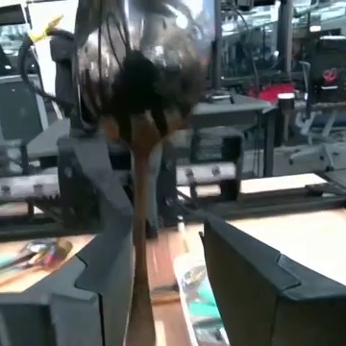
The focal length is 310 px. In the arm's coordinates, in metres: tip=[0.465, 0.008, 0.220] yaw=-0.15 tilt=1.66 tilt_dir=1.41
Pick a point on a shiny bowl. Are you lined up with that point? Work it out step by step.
Shiny bowl: pixel (141, 48)
Going straight down, the gripper lands at: (172, 225)
Gap right in the image ≈ -0.007 m
Gap up in the image ≈ -0.001 m
Image right, in the arm's axes = (cos(yaw), sin(yaw)) = (cos(-0.15), sin(-0.15)) = (0.989, -0.149)
Image up, in the arm's axes = (-sin(yaw), cos(yaw)) = (0.149, 0.989)
Move = gap right × image right + gap up × image up = -0.007 × (0.989, -0.149) + (-0.001) × (0.149, 0.989) = (-0.007, 0.000) m
Goal = tip + move = (0.465, 0.008) + (-0.007, 0.000) = (0.458, 0.008) m
Distance to move = √((-0.007)² + 0.000²) = 0.007 m
Lined up (within 0.02 m)? 0.007 < 0.02, so yes
